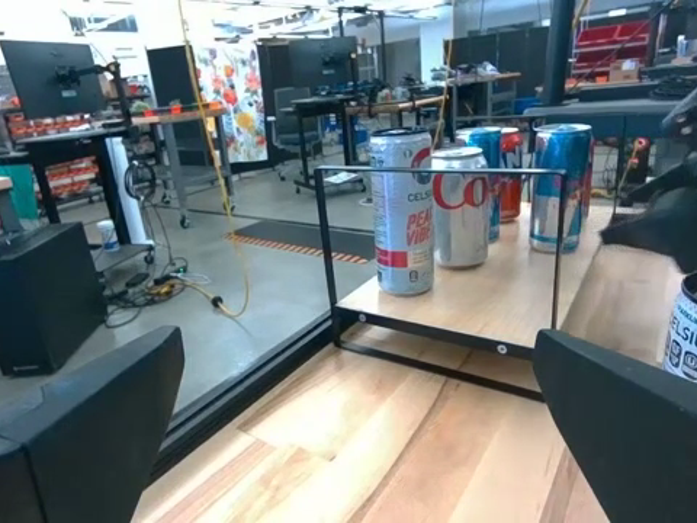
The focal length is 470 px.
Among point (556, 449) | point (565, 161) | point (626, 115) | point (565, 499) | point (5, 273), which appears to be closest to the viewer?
point (565, 499)

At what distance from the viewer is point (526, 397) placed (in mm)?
370

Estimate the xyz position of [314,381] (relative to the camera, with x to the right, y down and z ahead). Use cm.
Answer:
(-3.1, 10.5, 41.0)

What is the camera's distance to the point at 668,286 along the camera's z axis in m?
0.527

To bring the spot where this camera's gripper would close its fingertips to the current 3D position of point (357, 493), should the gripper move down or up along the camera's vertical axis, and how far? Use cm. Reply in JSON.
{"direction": "down", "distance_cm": 12.4}

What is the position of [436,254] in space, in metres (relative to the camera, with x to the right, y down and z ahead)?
(0.096, -0.007, 0.529)

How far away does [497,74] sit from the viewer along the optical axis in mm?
4129

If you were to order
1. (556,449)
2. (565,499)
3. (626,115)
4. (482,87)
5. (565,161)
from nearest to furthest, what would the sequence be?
(565,499), (556,449), (565,161), (626,115), (482,87)

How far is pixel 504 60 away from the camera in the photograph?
417.2 cm

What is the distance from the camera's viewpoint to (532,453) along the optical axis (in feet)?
1.027

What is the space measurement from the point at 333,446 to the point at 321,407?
4.6 centimetres

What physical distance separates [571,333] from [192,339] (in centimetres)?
177.4

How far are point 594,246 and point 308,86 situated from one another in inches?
168.38

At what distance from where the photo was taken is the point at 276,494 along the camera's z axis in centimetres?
29.4

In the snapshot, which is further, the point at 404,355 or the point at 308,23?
the point at 308,23

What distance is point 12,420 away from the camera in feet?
0.195

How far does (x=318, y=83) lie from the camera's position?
442.9cm

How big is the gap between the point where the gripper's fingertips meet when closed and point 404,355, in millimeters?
340

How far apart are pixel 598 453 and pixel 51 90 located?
250.9 centimetres

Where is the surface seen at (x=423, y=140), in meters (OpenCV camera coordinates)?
(0.069, -0.114, 0.448)

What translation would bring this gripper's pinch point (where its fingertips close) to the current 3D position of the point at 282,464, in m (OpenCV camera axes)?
(-0.049, 0.119, 0.208)

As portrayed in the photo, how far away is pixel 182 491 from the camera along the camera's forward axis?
0.299 m

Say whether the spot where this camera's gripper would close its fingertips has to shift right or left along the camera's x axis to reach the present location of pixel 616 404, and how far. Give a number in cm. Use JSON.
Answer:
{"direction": "right", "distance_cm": 4.4}

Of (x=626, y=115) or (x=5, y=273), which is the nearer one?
(x=626, y=115)

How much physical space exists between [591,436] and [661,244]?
14.30 inches

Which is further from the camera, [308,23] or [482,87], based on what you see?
[308,23]

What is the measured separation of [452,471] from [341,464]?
2.83 inches
